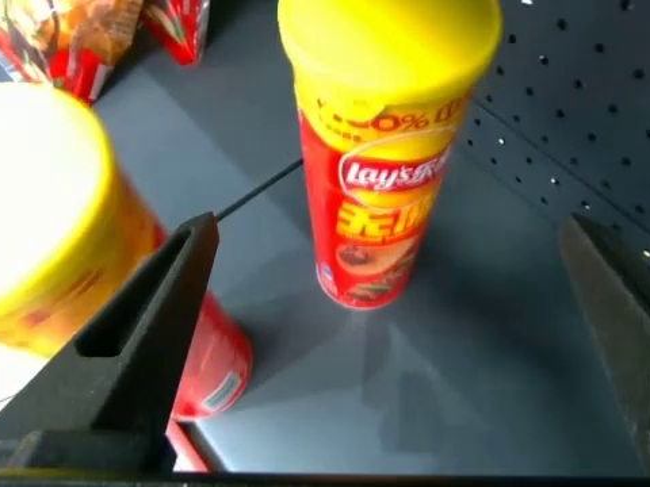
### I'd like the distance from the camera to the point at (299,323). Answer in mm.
304 millimeters

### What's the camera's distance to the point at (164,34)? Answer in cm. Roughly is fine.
42 centimeters

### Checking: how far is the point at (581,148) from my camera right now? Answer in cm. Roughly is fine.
28 centimeters

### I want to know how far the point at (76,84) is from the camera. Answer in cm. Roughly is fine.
39 centimeters

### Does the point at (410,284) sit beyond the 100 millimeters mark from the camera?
Yes

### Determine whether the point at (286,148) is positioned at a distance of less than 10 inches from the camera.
No

